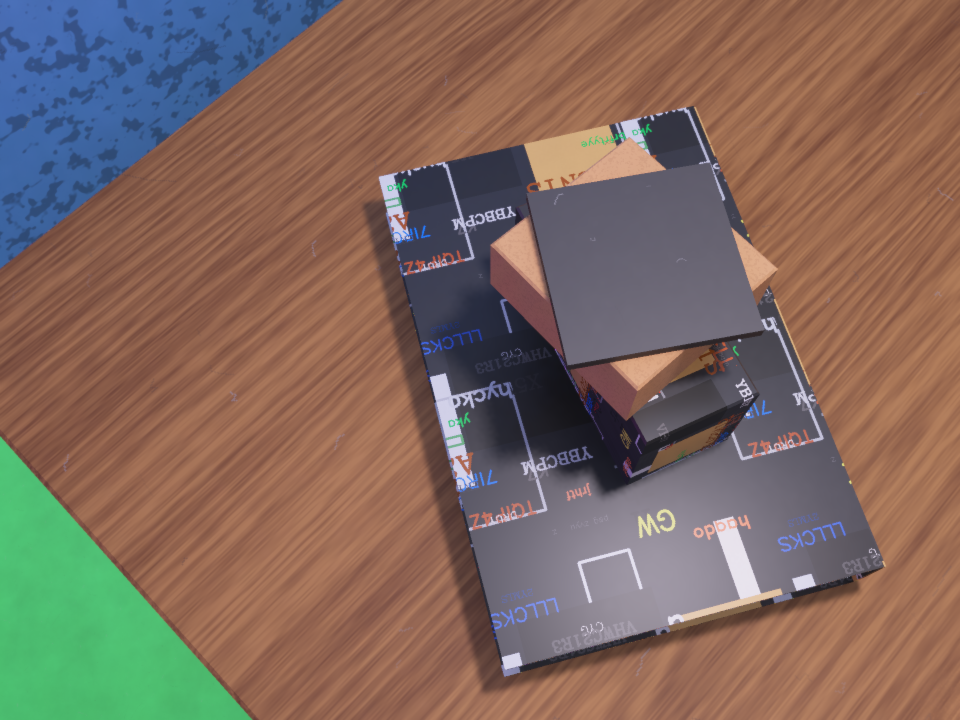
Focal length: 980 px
Operator: Let me know the depth of the book at (554, 462).
Robot: around 13.6 inches
Operator: What's the camera's distance to pixel (179, 229)?
Robot: around 16.4 inches
Operator: Tell which is farther away: the tile at (642, 266) or pixel (492, 171).
Robot: pixel (492, 171)
Operator: From where this photo was taken, how far away is pixel (671, 164)?
Robot: around 15.5 inches
Operator: Quick one: depth of pixel (381, 179)?
Robot: around 15.4 inches
Operator: Estimate, in the real 3D scene, the distance from the book at (554, 462) to the tile at (642, 266).
Robot: around 3.5 inches
Operator: From the camera, how far is pixel (482, 240)?
Robot: around 15.0 inches
Operator: Camera distance of pixel (60, 307)?
Robot: around 15.9 inches
